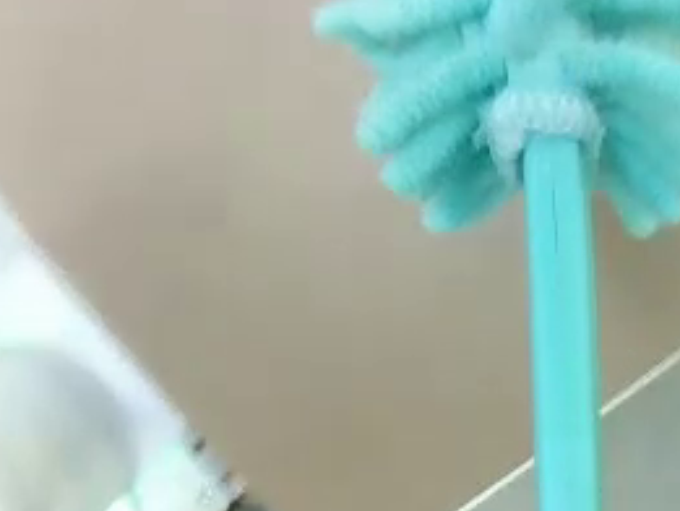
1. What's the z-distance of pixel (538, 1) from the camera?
About 12.9 cm.
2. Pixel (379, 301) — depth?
About 45.0 cm.
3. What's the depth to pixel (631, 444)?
About 125.8 cm.
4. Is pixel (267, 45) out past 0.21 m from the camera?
Yes.
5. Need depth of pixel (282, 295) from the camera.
About 46.0 cm.
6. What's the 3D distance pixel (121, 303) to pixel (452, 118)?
About 36.4 cm.
